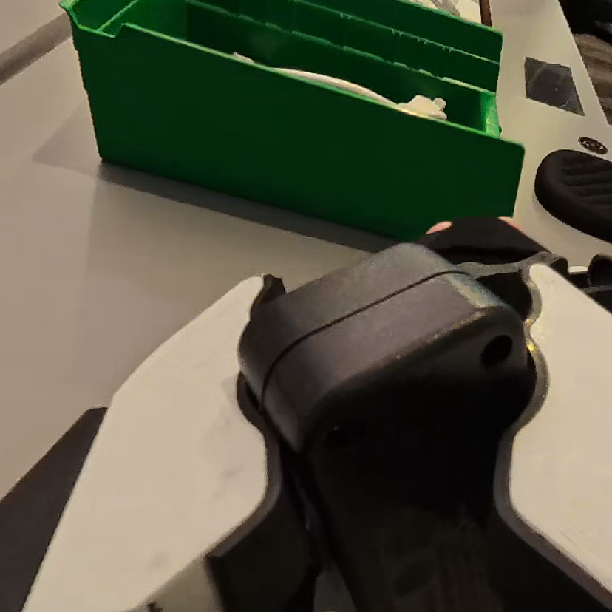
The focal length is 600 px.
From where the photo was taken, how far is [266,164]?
0.41 metres

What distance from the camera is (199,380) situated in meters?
0.10

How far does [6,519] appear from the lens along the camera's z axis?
79 mm

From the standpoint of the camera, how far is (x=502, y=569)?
6.9cm

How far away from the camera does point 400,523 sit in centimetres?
8.9

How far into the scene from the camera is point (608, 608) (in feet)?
0.19

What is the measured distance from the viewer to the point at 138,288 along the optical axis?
359mm
